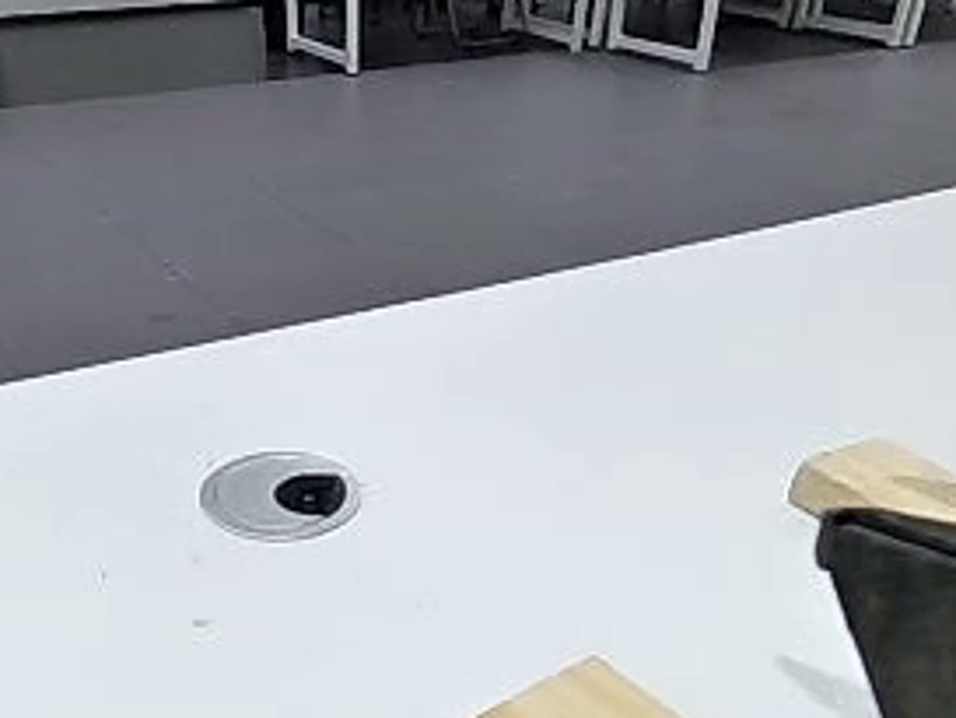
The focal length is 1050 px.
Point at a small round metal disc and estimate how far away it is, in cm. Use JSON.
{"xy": [274, 495], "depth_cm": 40.7}
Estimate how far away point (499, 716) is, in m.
0.268
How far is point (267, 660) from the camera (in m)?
0.326
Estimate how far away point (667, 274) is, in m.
0.627
